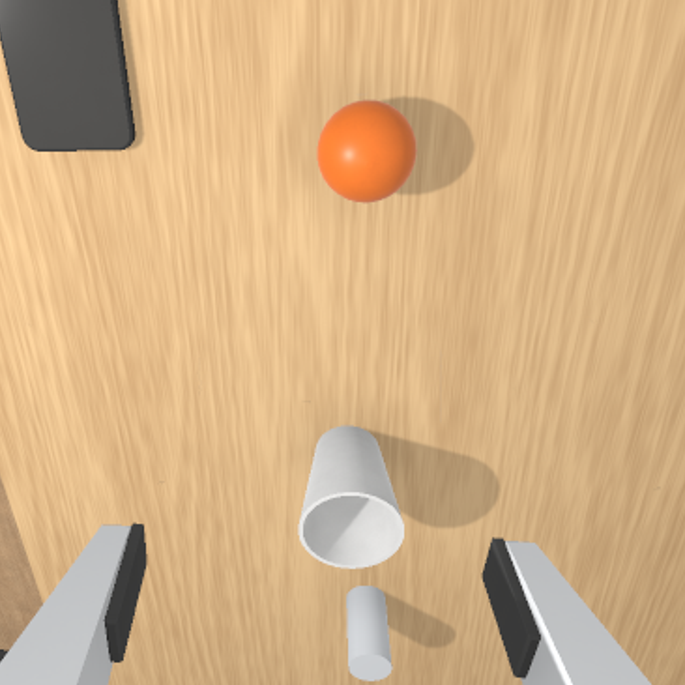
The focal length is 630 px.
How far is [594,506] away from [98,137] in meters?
0.465

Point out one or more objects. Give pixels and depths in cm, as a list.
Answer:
- cup (350, 519): 47.9 cm
- phone (55, 2): 33.3 cm
- cylinder (367, 633): 54.1 cm
- ball (367, 150): 33.4 cm

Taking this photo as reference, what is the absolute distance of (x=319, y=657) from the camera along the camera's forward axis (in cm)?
63.6

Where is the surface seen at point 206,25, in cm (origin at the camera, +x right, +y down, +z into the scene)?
(-7.7, -18.0, 34.9)

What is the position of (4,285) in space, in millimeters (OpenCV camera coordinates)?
(-239, -41, 425)

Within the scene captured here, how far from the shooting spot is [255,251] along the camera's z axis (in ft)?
1.373

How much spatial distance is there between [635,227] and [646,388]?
0.416 ft

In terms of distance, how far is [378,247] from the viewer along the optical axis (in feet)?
1.378

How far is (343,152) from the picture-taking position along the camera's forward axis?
1.105 ft

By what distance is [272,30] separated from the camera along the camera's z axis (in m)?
0.352

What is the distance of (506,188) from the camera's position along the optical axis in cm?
40.3

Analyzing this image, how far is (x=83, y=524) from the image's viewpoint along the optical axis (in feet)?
1.780

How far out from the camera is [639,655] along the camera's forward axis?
24.95 inches
